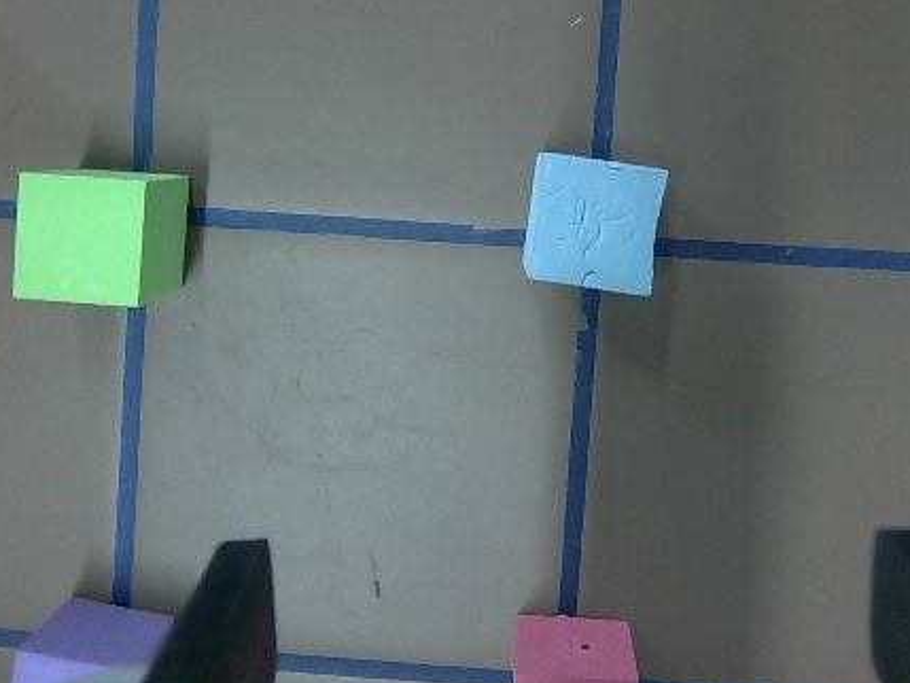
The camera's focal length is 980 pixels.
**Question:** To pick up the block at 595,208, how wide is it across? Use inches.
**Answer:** Best guess: 2.3 inches.

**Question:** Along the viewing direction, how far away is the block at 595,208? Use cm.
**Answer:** Roughly 45.4 centimetres.

